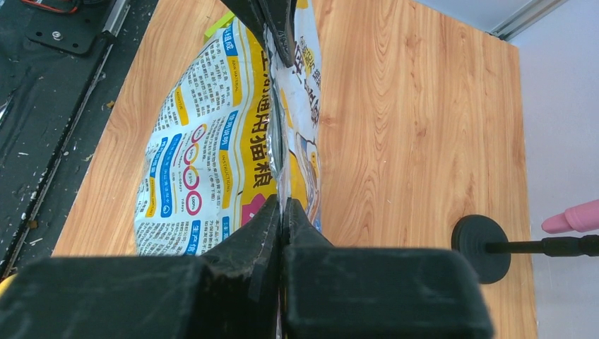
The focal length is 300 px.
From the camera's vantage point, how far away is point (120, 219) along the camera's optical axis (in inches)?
13.99

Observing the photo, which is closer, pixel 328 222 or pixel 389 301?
pixel 389 301

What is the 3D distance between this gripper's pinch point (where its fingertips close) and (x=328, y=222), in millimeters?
295

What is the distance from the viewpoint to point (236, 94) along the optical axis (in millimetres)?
208

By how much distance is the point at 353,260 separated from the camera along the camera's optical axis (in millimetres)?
33

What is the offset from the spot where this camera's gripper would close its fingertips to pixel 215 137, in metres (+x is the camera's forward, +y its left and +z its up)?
(0.060, 0.050, 0.039)

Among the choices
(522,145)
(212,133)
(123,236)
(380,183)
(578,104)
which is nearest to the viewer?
(212,133)

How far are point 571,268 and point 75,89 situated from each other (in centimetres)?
76.0

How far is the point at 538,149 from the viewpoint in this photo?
1.874 feet

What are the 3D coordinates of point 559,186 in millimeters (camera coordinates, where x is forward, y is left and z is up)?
(520, -455, -32)

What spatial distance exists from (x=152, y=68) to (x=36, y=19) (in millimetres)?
143

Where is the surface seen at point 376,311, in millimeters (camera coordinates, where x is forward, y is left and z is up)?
(30, -8, -14)

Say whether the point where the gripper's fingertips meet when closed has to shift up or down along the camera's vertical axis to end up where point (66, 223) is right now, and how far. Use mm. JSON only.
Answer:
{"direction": "down", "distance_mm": 45}

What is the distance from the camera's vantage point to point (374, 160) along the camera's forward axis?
0.483 metres

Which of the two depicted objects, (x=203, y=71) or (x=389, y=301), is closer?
(x=389, y=301)

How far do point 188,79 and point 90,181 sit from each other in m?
0.214

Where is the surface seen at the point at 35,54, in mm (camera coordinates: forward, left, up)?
(370, 322, 139)

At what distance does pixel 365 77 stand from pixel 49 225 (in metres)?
0.494

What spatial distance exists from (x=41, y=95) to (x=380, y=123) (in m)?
0.471

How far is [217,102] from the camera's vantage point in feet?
0.726

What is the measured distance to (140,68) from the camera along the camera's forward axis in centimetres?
40.9

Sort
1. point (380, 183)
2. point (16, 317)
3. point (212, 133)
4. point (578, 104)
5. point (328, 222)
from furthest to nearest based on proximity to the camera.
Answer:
1. point (578, 104)
2. point (380, 183)
3. point (328, 222)
4. point (212, 133)
5. point (16, 317)

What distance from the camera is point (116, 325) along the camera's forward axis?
0.029 metres

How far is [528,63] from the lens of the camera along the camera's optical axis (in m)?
0.639

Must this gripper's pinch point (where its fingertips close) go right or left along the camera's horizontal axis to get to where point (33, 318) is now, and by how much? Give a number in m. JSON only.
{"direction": "left", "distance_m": 0.020}

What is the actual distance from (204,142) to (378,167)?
33.1 centimetres

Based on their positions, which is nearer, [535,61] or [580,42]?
[580,42]
